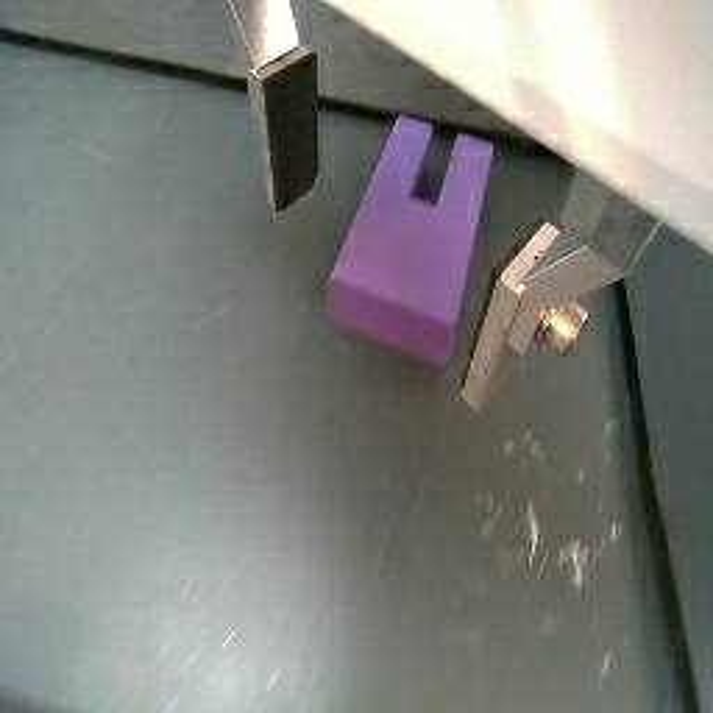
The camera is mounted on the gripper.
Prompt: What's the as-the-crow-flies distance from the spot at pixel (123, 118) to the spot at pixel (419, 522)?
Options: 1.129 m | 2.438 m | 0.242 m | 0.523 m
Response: 0.242 m

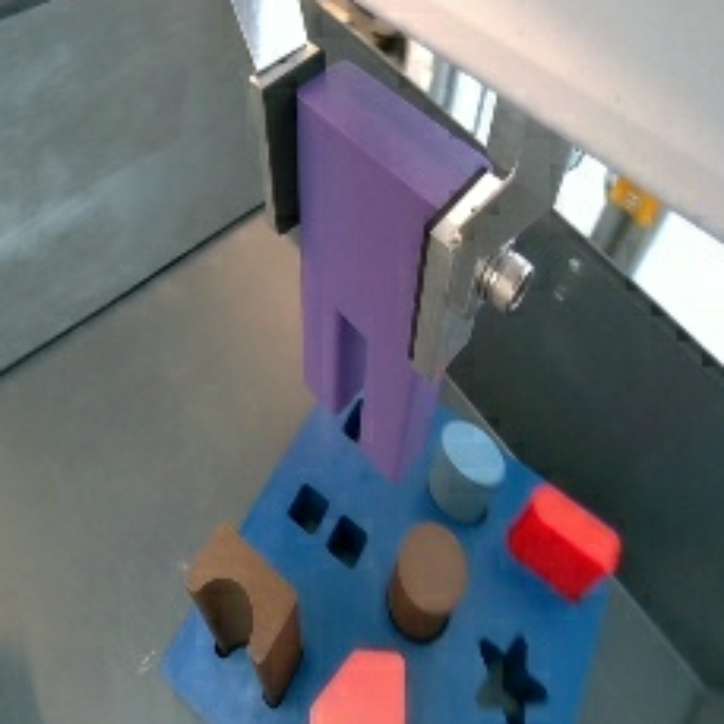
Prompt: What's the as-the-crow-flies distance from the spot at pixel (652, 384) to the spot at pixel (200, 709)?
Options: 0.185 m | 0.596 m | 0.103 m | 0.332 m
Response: 0.332 m

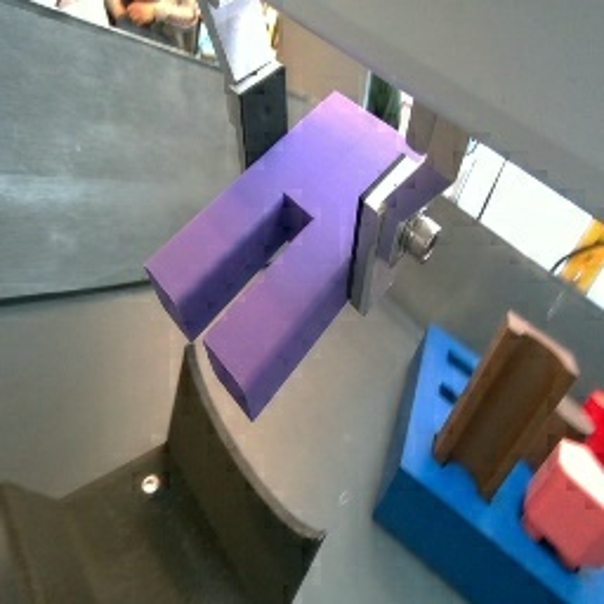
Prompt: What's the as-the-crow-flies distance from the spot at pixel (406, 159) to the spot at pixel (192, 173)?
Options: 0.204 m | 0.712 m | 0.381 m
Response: 0.381 m

